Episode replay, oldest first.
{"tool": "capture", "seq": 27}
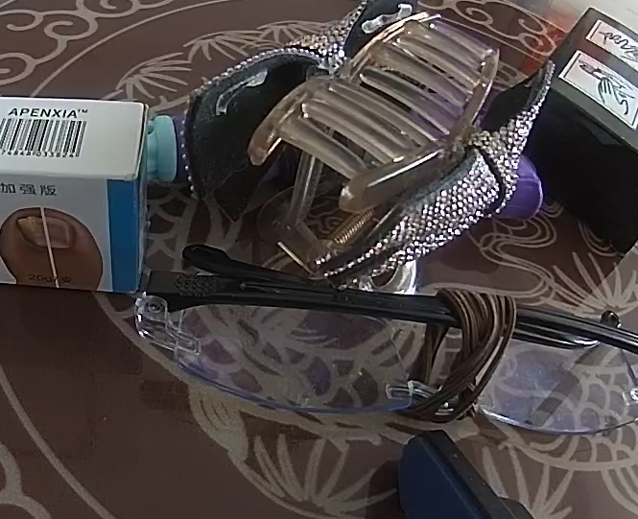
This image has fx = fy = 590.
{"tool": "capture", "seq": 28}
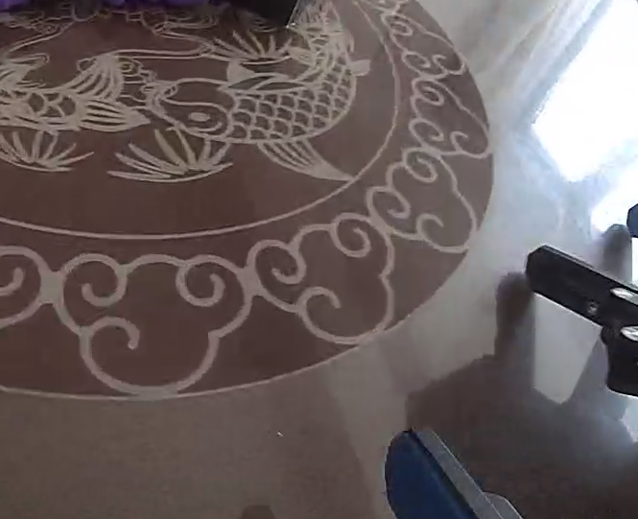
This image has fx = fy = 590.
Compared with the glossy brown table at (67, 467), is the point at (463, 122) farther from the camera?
yes
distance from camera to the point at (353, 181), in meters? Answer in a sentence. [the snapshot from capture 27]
From where the picture was taken, the point at (353, 181) is about 0.099 m away.
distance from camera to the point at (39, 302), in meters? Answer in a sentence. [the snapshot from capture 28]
The camera depth at the point at (39, 302) is 0.157 m.
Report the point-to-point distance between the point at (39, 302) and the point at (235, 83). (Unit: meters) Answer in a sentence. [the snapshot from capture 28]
Taking depth into account, the point at (39, 302) and the point at (235, 83) are 0.129 m apart.
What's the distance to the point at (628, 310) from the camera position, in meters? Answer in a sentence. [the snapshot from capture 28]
The z-distance from the camera to the point at (628, 310) is 0.219 m.
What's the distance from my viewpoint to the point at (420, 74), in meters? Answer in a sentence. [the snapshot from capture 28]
From where the picture was taken, the point at (420, 74) is about 0.305 m away.
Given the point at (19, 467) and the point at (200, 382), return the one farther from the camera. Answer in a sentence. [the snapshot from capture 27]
Of the point at (19, 467) and the point at (200, 382), the more distant from the viewpoint is the point at (200, 382).
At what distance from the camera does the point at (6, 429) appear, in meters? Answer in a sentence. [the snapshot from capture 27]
The depth of the point at (6, 429) is 0.112 m.
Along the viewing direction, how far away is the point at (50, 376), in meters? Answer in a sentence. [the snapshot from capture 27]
From where the picture was taken, the point at (50, 376) is about 0.123 m away.
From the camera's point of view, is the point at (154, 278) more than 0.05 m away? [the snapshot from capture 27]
yes
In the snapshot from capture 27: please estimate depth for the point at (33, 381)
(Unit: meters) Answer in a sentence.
The range from the camera to the point at (33, 381) is 0.121 m.
